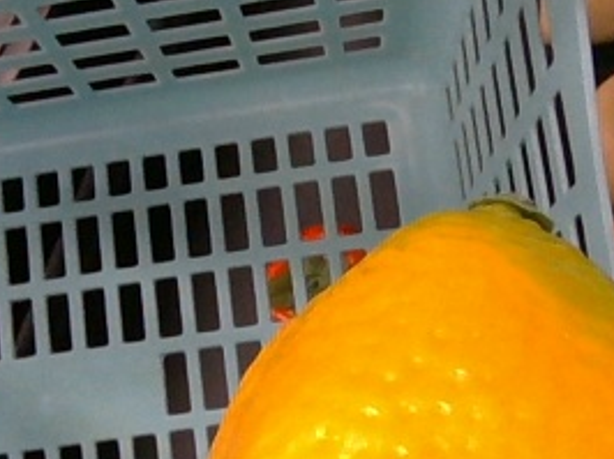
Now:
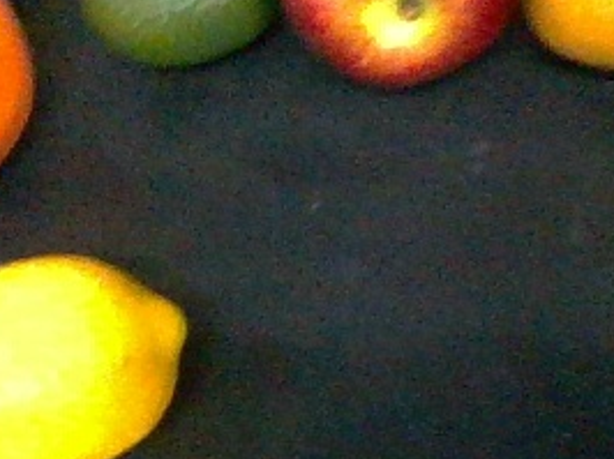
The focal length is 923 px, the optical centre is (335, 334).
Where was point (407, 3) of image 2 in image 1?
out of view
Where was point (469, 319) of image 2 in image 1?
out of view
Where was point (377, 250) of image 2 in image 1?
out of view
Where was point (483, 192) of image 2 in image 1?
out of view
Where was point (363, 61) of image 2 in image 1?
out of view
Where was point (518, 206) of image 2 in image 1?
out of view
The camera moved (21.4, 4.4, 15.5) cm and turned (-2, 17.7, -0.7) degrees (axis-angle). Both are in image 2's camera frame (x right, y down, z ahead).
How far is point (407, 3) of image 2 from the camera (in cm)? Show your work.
Match in image 1: out of view, so can't triangulate
Depth by eye ~ 30.2 cm
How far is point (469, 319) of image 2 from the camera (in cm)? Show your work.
Match in image 1: out of view, so can't triangulate
Depth by eye ~ 31.0 cm
